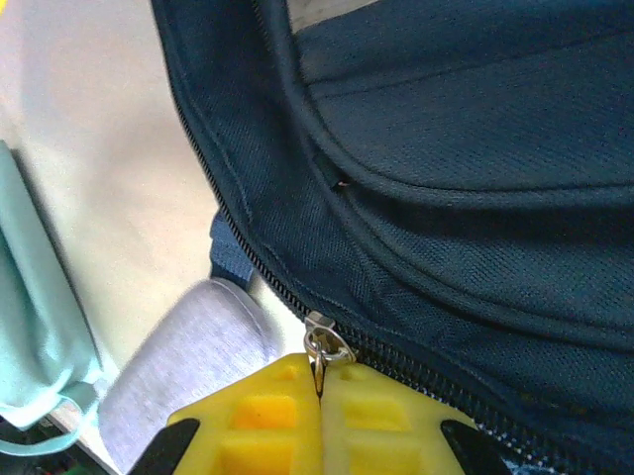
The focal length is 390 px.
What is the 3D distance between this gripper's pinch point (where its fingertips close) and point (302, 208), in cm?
6.9

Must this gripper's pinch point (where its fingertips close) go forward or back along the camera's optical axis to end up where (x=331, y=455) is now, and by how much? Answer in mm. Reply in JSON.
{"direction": "back", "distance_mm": 38}

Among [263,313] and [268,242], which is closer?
[268,242]

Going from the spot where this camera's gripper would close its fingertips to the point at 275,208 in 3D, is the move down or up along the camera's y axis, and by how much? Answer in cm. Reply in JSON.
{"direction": "up", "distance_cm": 4.4}

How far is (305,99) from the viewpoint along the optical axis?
0.161 metres

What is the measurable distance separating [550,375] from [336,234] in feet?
0.275

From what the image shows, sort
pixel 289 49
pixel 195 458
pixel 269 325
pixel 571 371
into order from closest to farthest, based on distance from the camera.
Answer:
pixel 195 458
pixel 571 371
pixel 289 49
pixel 269 325

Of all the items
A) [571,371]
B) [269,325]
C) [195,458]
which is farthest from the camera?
[269,325]

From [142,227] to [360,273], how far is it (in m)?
0.170

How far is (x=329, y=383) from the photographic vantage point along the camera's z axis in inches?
3.01

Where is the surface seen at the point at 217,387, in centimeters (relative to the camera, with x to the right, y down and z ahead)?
(-5.2, 8.0, 20.6)

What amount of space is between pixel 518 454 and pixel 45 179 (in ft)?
1.154

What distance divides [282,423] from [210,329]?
13.7cm

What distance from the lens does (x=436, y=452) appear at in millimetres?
56

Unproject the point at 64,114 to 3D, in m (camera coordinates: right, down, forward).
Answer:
(-0.183, -0.090, 0.282)

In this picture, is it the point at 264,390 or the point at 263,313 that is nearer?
the point at 264,390

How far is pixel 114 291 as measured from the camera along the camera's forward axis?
27.5 cm

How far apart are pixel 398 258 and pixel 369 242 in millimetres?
13

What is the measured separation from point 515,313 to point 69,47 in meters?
0.320

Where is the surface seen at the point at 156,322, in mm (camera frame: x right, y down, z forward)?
(-105, 56, 256)

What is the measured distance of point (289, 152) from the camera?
15.5cm

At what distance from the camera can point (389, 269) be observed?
14.3 centimetres

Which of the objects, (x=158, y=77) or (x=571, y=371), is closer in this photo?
(x=571, y=371)

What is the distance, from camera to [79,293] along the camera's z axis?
0.973 feet

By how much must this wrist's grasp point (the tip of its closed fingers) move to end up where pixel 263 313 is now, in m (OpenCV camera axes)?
(-0.030, 0.007, 0.117)

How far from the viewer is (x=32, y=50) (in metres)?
0.293

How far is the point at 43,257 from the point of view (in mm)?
281
